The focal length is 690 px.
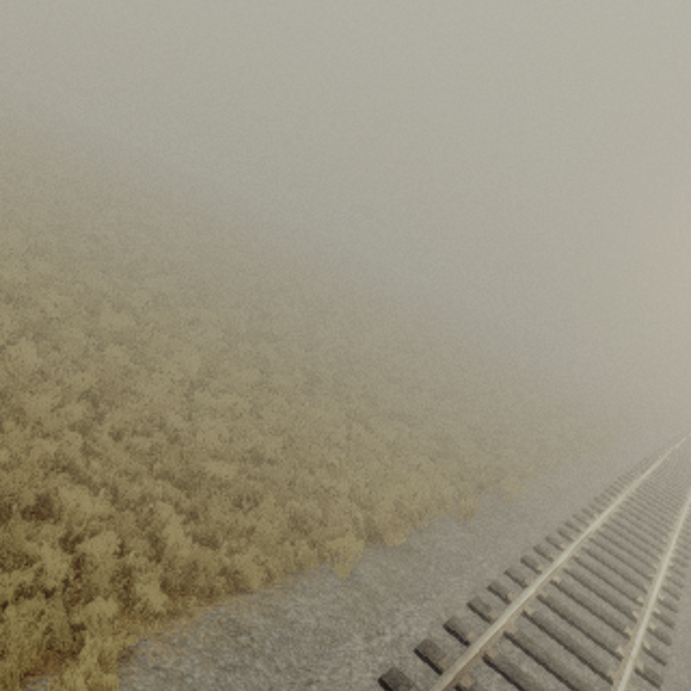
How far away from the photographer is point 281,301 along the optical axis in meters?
26.8

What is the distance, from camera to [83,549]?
25.6ft

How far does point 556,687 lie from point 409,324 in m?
32.5

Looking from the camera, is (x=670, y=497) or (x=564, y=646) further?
(x=670, y=497)

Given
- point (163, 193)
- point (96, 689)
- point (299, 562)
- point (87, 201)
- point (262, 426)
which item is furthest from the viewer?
point (163, 193)

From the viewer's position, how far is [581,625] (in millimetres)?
12596

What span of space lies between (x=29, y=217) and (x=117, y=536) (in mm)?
15330

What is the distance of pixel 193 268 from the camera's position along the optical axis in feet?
83.2

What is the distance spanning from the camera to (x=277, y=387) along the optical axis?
687 inches

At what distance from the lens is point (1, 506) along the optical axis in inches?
309

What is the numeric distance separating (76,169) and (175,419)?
1070 inches

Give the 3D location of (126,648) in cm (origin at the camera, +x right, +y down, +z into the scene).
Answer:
(-219, 295, 684)

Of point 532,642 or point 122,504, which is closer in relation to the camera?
point 122,504

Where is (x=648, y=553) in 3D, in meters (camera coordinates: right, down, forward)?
(7.03, 4.87, 19.20)

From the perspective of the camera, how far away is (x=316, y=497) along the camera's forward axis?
12.9 meters

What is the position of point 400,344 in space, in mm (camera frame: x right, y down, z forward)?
(2212, -228, 32959)

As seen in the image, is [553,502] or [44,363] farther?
[553,502]

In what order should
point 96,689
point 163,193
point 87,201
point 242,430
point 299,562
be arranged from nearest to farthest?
point 96,689 < point 299,562 < point 242,430 < point 87,201 < point 163,193

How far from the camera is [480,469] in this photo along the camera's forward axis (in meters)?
18.6

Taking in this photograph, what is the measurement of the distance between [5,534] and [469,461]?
14771mm
